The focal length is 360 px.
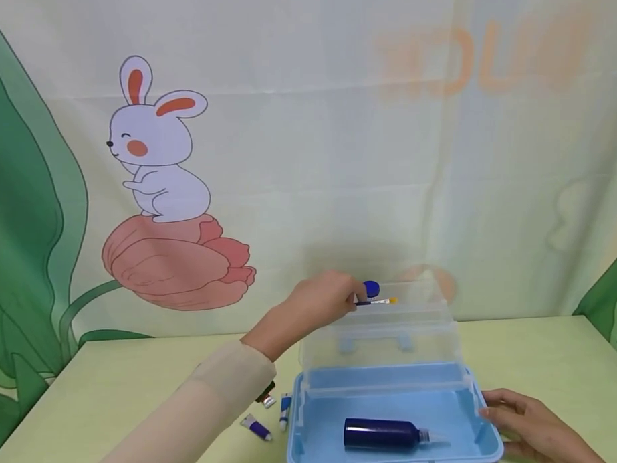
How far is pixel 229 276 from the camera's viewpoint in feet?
2.10

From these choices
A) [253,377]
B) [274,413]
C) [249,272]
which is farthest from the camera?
[249,272]

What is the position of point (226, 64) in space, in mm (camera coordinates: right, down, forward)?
(-97, -223, 447)

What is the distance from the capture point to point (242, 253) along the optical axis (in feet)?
2.00

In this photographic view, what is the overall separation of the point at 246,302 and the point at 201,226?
19.2 centimetres

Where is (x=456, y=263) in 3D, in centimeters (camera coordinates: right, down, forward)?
(27.3, 6.6, 63.1)

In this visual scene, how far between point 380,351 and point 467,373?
189 mm

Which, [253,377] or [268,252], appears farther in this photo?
[268,252]

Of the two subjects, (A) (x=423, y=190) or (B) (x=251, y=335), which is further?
(A) (x=423, y=190)

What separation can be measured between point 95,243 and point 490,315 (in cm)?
72.3

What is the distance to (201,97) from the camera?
46.6cm

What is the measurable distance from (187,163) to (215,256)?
0.18m

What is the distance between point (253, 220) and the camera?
1.875 feet

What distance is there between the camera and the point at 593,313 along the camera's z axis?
651mm

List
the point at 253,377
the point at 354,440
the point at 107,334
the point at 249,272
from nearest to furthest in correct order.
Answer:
the point at 253,377 < the point at 354,440 < the point at 249,272 < the point at 107,334

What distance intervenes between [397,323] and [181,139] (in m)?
0.50

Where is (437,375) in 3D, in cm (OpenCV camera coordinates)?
(21.1, 26.3, 56.6)

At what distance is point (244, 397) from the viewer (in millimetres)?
366

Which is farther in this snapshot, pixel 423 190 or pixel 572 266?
pixel 572 266

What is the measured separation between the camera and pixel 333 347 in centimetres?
67.1

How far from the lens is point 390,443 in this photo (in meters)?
0.48

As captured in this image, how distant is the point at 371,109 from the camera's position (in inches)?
18.50

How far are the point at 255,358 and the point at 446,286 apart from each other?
1.401 ft
